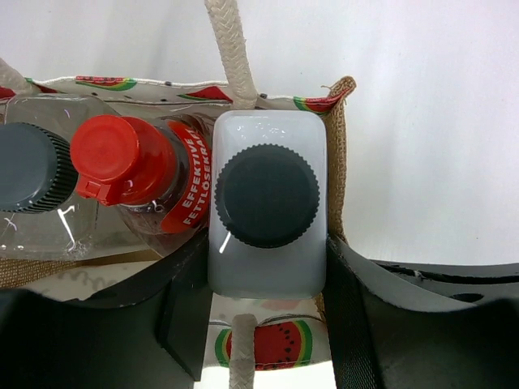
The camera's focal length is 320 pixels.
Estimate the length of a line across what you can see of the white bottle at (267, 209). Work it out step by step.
Real span ≈ 7.0 cm
Edge pixels: (266, 297), (270, 111)
Apparent span = sqrt((270 - 266)^2 + (297 - 111)^2) = 186 px
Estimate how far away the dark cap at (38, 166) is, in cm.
12.4
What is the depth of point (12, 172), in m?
0.113
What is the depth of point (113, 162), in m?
0.089
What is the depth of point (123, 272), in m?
0.227
